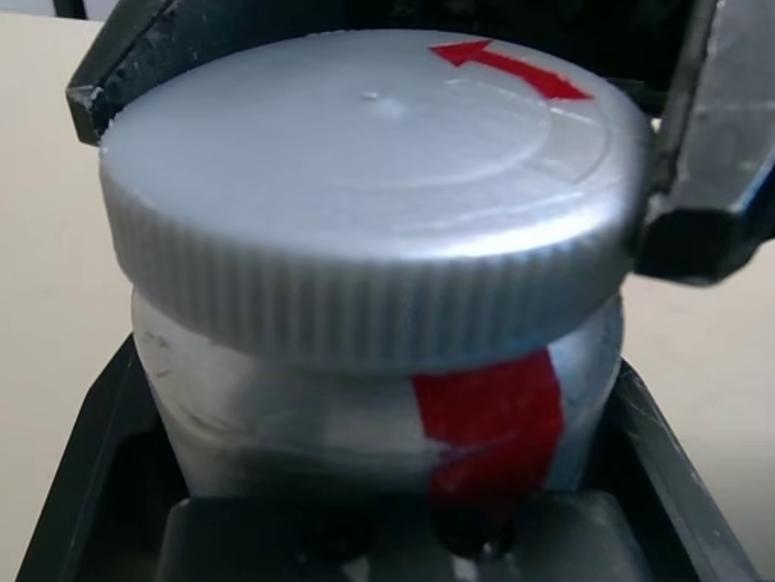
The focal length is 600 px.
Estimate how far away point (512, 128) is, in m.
0.067
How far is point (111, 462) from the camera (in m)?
0.076
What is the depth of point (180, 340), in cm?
6.8
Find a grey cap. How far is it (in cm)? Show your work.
Location: (344, 200)
Endpoints: (105, 201), (641, 201)
Span in the image = 641 − 105 = 536 px
Actual span ≈ 5.5 cm
Distance = focal length × actual span / span in the image = 600 × 5.5 / 536 = 6.2 cm
